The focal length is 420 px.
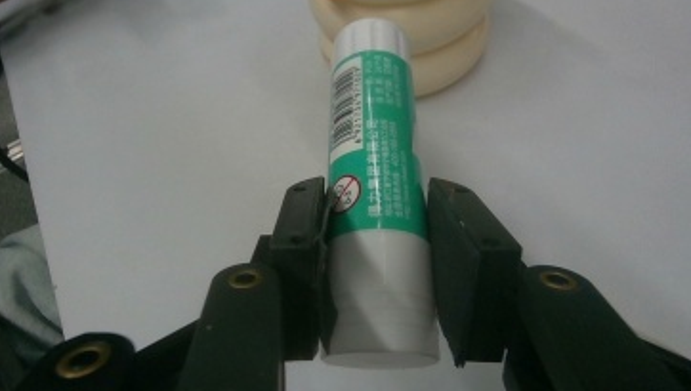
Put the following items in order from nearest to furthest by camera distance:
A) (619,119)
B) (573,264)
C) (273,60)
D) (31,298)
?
(573,264)
(619,119)
(273,60)
(31,298)

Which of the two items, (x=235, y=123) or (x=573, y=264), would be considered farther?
(x=235, y=123)

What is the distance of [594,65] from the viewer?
24.4cm

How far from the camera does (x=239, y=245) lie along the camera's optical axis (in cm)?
21.8

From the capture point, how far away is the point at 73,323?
0.209 m

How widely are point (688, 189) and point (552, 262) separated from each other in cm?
7.6

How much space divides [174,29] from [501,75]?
24.9cm

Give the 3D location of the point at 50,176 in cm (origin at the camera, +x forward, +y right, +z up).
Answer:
(26.4, -19.2, 1.2)

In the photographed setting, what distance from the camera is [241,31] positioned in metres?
0.311

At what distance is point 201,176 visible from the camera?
24.5 centimetres

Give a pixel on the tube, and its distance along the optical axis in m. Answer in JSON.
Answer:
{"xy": [375, 155], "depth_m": 0.106}

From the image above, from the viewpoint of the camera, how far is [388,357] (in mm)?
85

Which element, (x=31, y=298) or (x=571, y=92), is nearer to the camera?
(x=571, y=92)

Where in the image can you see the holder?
(409,21)

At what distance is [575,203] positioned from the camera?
0.666 feet

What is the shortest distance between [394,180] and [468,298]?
0.036 metres

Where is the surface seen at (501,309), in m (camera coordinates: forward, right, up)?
(0.075, 0.028, -0.021)

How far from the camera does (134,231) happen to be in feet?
0.763

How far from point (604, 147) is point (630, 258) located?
0.200 feet
